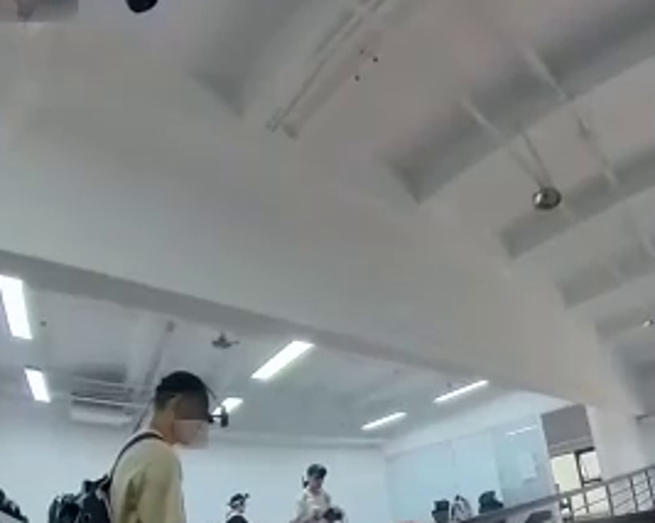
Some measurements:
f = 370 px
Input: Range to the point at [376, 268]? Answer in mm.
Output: 2710 mm or so.
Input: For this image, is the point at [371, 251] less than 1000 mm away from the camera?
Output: no
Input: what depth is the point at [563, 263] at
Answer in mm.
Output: Depth: 4078 mm.
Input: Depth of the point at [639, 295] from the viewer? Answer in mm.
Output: 4022 mm from the camera.
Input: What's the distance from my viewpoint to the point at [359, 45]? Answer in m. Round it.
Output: Around 2.28 m.
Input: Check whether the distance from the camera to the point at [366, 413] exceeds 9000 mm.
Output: no
